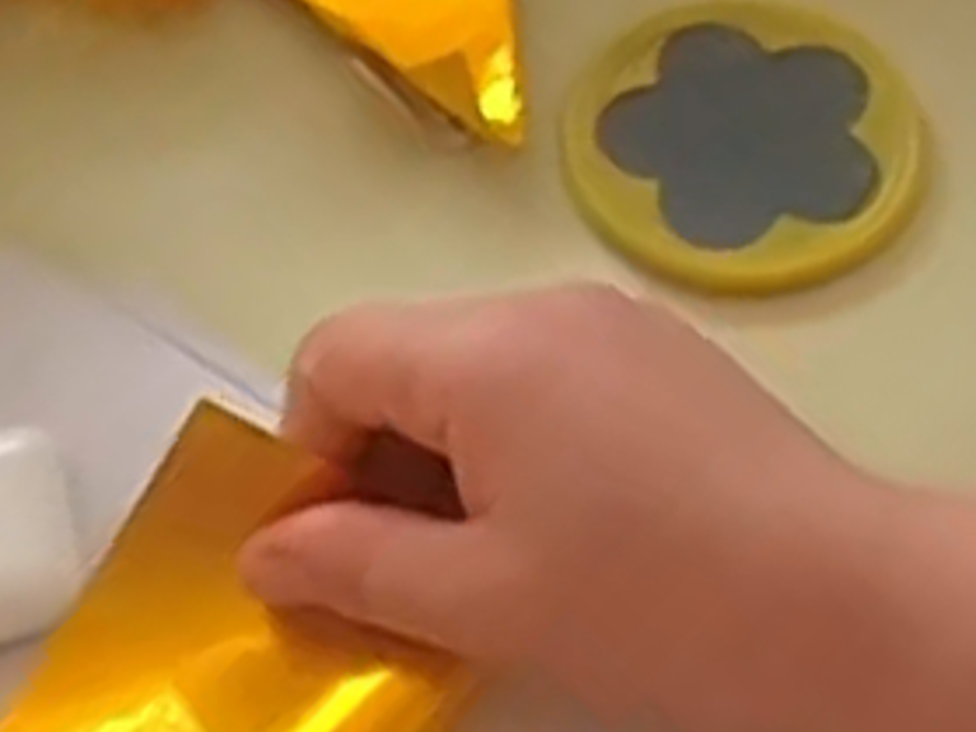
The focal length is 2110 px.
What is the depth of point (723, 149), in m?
0.497
